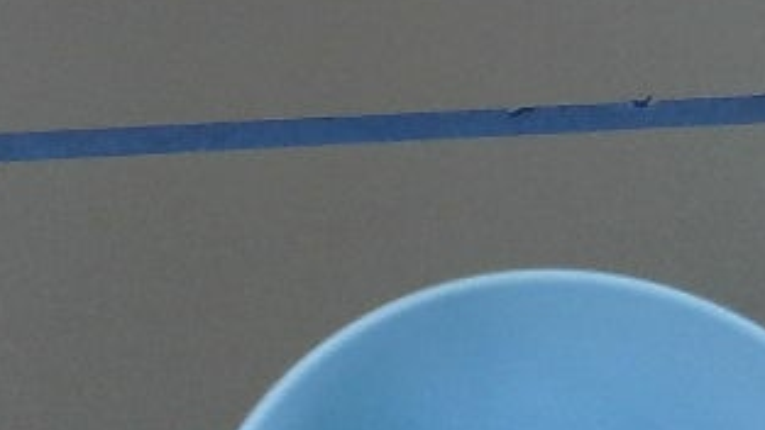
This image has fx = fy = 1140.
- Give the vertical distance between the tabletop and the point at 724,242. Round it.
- around 0 centimetres
